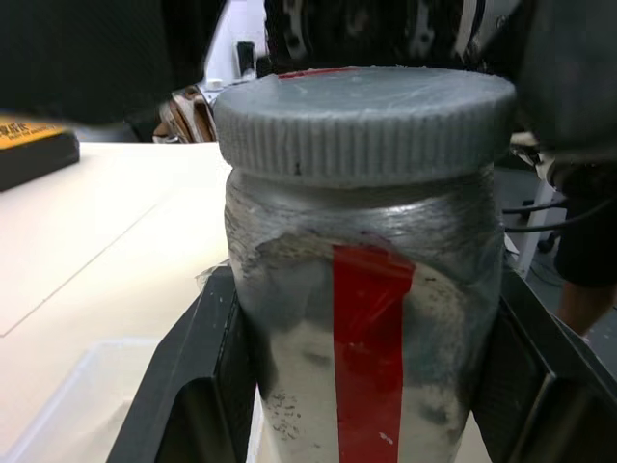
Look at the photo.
Which sits closer to the camera, the spot at pixel <42, 136> or the spot at pixel <256, 282>, in this frame?
the spot at pixel <256, 282>
Of the spot at pixel <133, 244> and the silvery-grey jar near <288, 385>, which sits deeper in the scene?
The spot at pixel <133, 244> is further away.
Say the depth of the spot at pixel <97, 90>.
Somewhere near 7.8 cm.
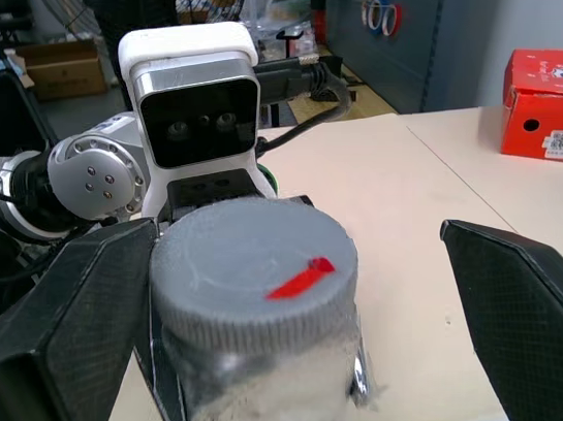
Which sits closer to the camera, the spot at pixel <235, 138> or the grey lid near <249, 273>, in this frame?
the grey lid near <249, 273>
Of the spot at pixel <461, 268> and the spot at pixel <237, 149>, which sits deeper in the scene?
The spot at pixel <237, 149> is further away.
Say the depth of the spot at pixel <304, 304>.
Somewhere near 7.5 cm.
